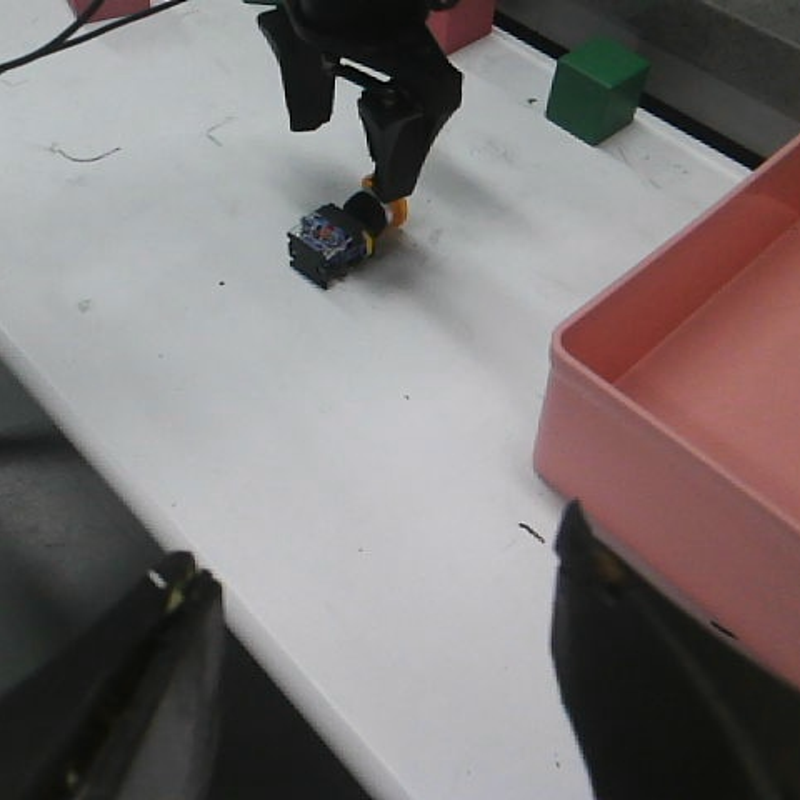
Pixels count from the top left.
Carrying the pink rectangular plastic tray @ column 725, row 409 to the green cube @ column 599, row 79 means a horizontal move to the left in the frame.
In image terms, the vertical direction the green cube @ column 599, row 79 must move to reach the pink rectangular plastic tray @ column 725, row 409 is down.
